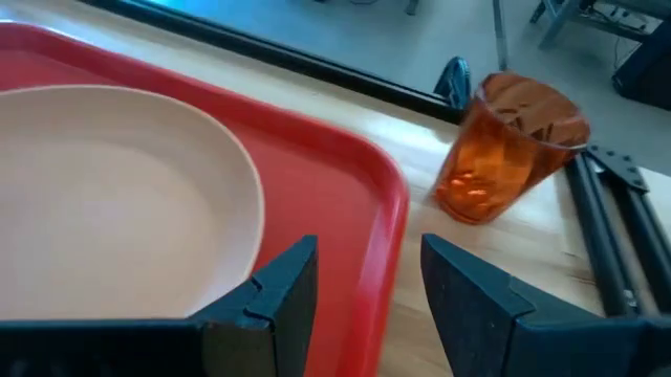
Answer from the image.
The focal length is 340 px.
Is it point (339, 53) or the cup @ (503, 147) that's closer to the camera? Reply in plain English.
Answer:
The cup @ (503, 147), I think.
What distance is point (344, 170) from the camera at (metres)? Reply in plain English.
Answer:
0.329 m.
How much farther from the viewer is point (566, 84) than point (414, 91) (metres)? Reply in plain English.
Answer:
I'd say 2.139 m.
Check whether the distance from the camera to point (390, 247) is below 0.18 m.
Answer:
No
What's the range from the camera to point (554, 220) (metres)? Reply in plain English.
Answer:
0.354 m.
